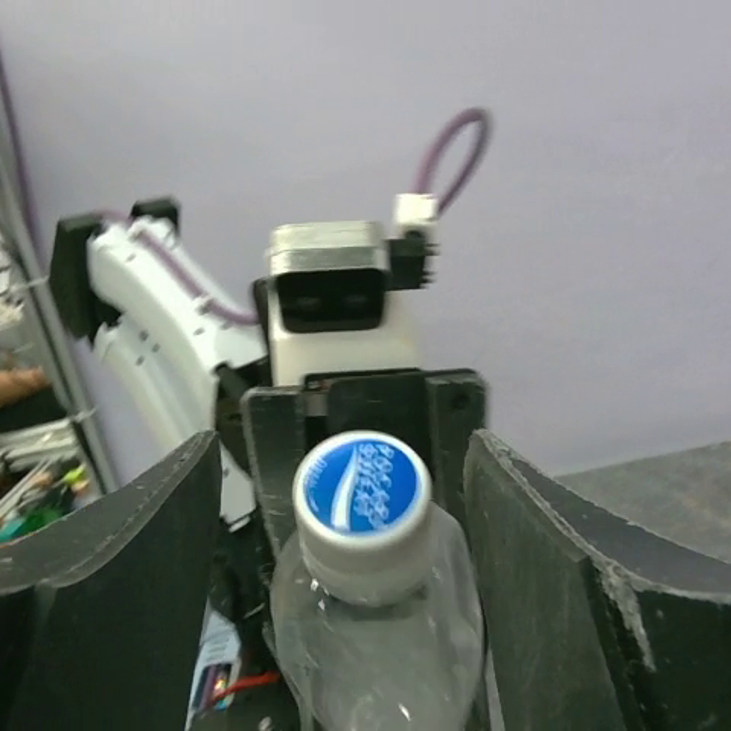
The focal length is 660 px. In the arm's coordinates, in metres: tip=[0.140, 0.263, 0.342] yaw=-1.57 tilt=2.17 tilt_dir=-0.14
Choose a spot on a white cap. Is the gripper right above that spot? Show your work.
White cap: pixel (364, 486)
Spot straight below the gripper: (343, 441)
Offset right in the picture ≈ 0.003 m
Offset up in the picture ≈ -0.013 m
Picture right, in the arm's axes = (cos(yaw), sin(yaw)) = (cos(-1.57), sin(-1.57)) = (0.001, -1.000)
Picture up, in the arm's axes = (-sin(yaw), cos(yaw)) = (1.000, 0.001)
Move = offset right × picture right + offset up × picture up = 0.003 × (0.001, -1.000) + (-0.013) × (1.000, 0.001) = (-0.013, -0.003) m
Target = tip + move = (0.140, 0.263) + (-0.013, -0.003) = (0.127, 0.260) m
Length of the move = √((-0.013)² + (-0.003)²) = 0.013 m
Lined up (within 0.02 m)? 0.013 < 0.02, so yes
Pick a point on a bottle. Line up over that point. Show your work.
Bottle: pixel (378, 617)
Spot straight below the gripper: (343, 441)
Offset right in the picture ≈ 0.000 m
Offset up in the picture ≈ -0.013 m
Picture right, in the arm's axes = (cos(yaw), sin(yaw)) = (cos(-1.57), sin(-1.57)) = (0.001, -1.000)
Picture up, in the arm's axes = (-sin(yaw), cos(yaw)) = (1.000, 0.001)
Move = offset right × picture right + offset up × picture up = 0.000 × (0.001, -1.000) + (-0.013) × (1.000, 0.001) = (-0.013, 0.000) m
Target = tip + move = (0.140, 0.263) + (-0.013, 0.000) = (0.127, 0.263) m
Length of the move = √((-0.013)² + 0.000²) = 0.013 m
Lined up before moving (within 0.02 m)? 0.013 < 0.02, so yes
